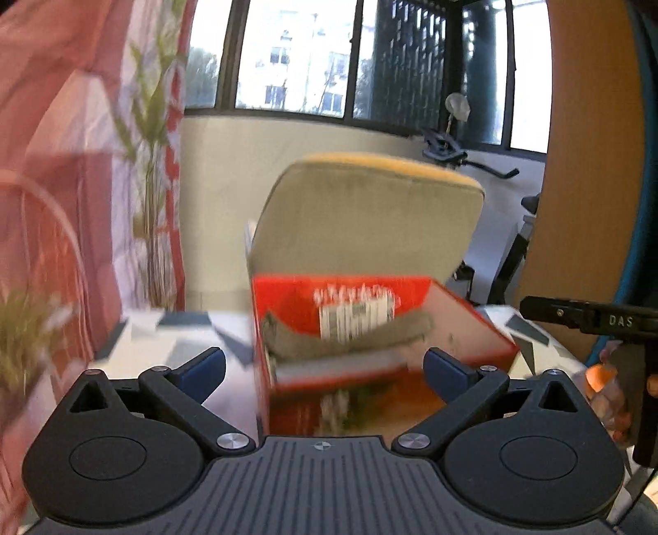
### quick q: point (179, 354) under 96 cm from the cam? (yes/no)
yes

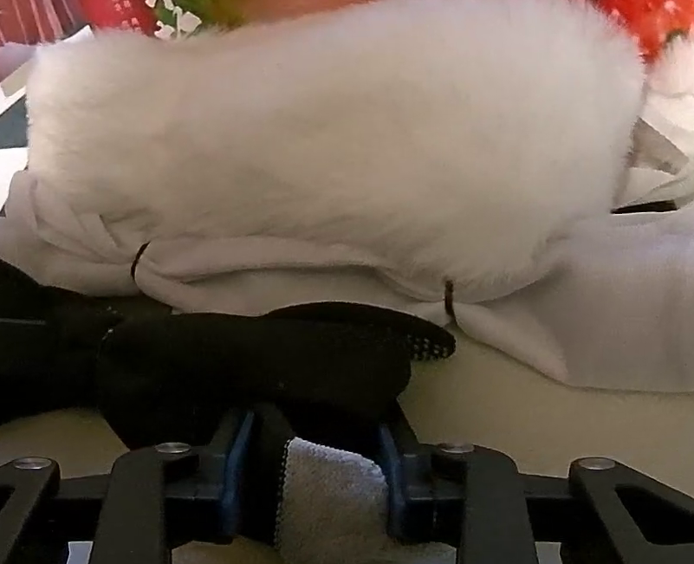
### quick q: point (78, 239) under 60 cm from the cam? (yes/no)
yes

